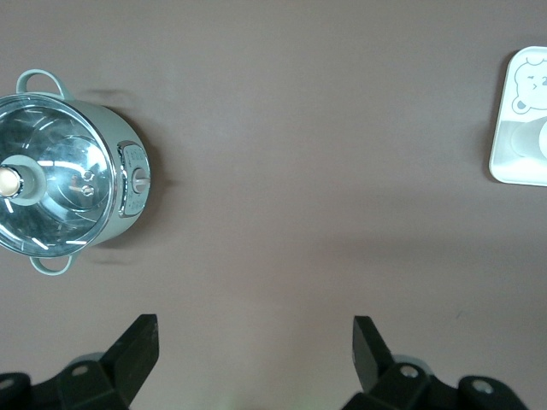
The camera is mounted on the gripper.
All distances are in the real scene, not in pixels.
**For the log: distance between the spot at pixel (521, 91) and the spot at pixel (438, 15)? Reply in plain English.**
18.9 cm

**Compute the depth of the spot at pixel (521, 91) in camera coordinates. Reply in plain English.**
54.8 cm.

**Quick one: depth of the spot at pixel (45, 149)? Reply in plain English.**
The camera is 54.3 cm from the spot at pixel (45, 149).

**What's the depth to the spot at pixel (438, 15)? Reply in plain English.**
About 53.9 cm.

